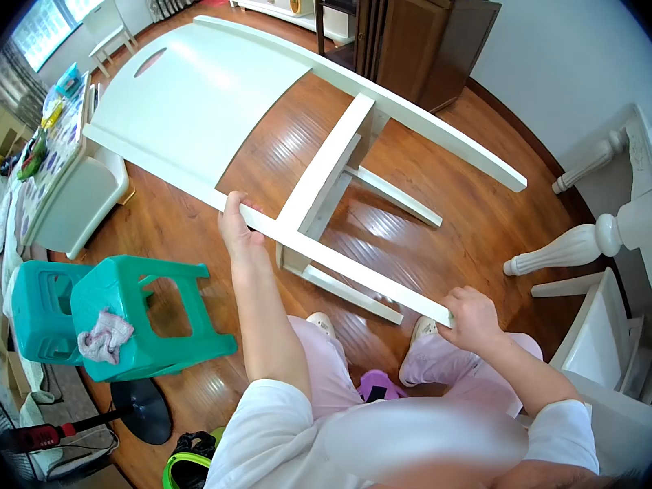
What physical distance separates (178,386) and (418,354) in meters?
0.883

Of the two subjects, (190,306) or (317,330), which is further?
(190,306)

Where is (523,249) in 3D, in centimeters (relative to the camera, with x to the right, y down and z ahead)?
(88.2, 1.2, 86.3)

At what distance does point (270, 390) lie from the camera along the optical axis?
26.1 centimetres

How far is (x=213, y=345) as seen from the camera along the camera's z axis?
2.242ft

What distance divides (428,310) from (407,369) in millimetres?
451

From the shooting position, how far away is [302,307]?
80.0 centimetres

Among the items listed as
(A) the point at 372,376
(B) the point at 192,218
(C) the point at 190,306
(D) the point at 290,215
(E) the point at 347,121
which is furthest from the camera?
(B) the point at 192,218

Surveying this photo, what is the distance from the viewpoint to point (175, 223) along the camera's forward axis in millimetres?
905

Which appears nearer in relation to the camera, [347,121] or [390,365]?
[347,121]

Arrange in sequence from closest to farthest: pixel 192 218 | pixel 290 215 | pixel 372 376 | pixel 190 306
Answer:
pixel 290 215
pixel 190 306
pixel 372 376
pixel 192 218

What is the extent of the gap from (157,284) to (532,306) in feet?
5.294

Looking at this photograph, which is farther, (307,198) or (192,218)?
(192,218)

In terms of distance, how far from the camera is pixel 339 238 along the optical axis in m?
0.875

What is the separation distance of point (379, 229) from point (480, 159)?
1.548 feet

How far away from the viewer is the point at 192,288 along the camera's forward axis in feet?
2.255

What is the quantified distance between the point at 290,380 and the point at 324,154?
363 millimetres

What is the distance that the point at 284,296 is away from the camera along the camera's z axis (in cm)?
82.6

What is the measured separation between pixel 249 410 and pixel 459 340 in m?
0.318

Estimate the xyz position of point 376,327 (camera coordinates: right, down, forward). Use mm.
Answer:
(168, 276, 793)

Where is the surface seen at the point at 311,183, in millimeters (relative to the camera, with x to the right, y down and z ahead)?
(-24, -102, 410)

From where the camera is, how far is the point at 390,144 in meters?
0.937

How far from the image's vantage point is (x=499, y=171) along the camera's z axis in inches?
17.60
